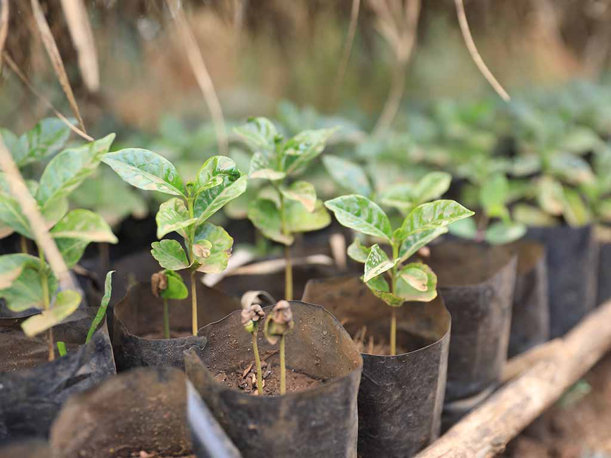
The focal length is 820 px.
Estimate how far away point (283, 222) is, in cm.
65.2
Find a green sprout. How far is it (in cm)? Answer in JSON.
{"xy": [281, 189], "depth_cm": 62.5}
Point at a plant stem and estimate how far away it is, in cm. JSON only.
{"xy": [46, 300], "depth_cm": 52.0}
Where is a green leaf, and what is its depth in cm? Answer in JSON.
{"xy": [146, 170], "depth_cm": 54.5}
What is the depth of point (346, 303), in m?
0.661
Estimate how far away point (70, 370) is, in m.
0.513
